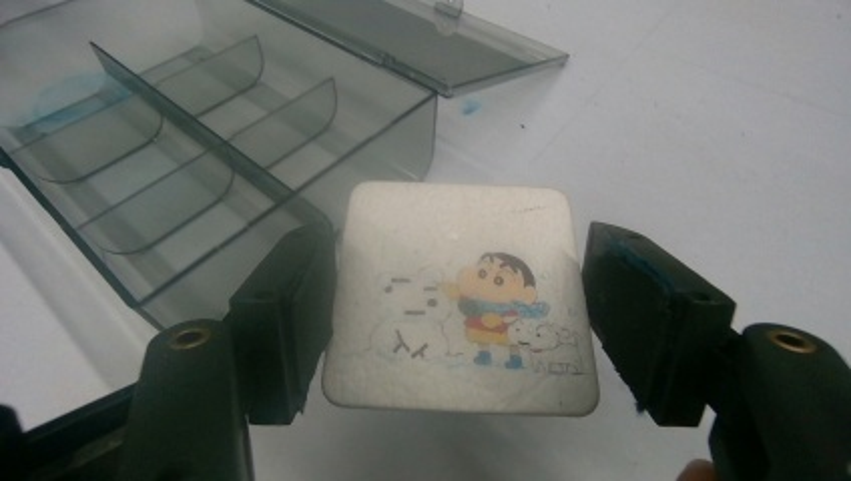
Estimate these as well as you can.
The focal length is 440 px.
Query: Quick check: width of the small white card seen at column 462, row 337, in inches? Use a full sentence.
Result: The estimated width of the small white card seen at column 462, row 337 is 1.9 in.
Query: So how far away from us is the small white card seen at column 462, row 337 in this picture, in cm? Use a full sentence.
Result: The small white card seen at column 462, row 337 is at a depth of 8.4 cm.
